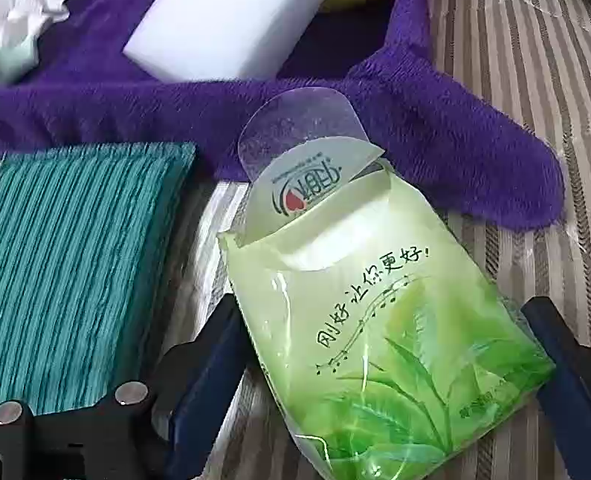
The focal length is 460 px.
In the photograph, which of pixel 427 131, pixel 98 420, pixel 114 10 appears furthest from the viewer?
pixel 114 10

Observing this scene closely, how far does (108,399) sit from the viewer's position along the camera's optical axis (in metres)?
0.079

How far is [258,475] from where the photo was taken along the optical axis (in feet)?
0.354

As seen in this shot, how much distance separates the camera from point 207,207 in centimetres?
15.5

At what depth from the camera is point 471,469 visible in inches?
3.83

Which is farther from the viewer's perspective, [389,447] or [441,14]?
[441,14]

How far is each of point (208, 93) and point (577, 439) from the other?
0.431 ft

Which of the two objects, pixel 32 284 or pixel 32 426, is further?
pixel 32 284

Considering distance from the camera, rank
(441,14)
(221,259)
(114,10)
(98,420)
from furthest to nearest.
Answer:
(114,10) > (441,14) > (221,259) > (98,420)

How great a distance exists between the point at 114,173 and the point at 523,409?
0.145 metres

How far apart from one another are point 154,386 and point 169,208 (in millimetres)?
72

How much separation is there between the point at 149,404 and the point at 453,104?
0.106 meters

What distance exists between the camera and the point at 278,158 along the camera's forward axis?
0.116 metres

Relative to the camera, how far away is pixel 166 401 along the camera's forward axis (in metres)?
0.080

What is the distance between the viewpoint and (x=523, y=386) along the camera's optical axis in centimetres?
8.3

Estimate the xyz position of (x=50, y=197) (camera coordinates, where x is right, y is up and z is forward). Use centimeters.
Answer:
(-9.0, 1.2, 14.9)

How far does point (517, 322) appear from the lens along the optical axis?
90 millimetres

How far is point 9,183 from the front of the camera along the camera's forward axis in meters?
0.157

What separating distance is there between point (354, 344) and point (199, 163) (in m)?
0.089

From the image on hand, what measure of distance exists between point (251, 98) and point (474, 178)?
70 mm

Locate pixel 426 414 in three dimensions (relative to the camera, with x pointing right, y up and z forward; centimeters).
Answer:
(2.4, -3.5, 8.4)

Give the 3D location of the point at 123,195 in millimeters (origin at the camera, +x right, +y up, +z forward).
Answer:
(-57, 13, 143)

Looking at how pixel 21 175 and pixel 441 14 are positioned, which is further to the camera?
pixel 441 14
